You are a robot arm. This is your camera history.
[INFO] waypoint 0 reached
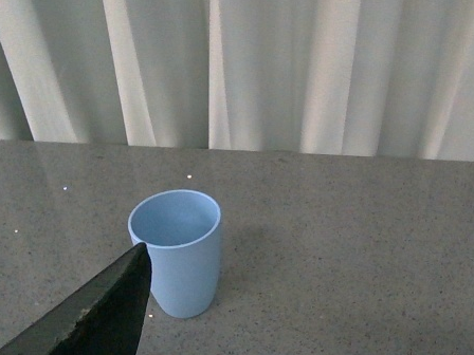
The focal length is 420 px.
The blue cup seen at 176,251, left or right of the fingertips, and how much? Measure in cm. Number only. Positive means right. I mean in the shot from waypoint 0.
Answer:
-9.5
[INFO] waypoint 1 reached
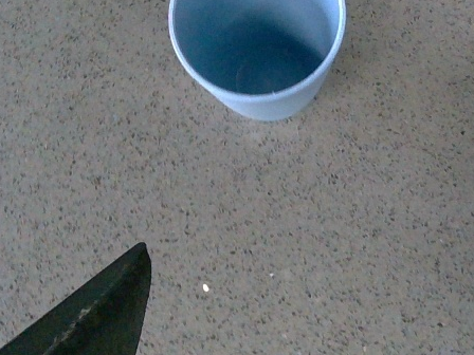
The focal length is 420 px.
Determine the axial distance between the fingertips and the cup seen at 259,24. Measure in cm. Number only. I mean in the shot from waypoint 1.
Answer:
19.2
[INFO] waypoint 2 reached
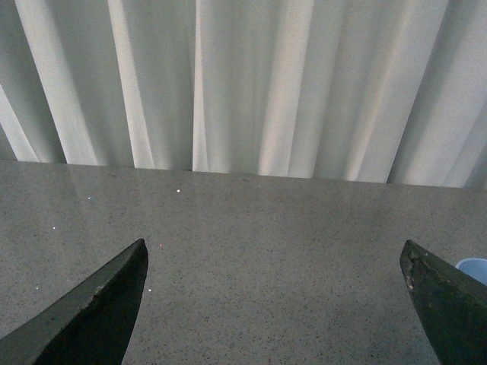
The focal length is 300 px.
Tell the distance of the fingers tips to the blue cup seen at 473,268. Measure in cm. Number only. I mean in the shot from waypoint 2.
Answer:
35.6
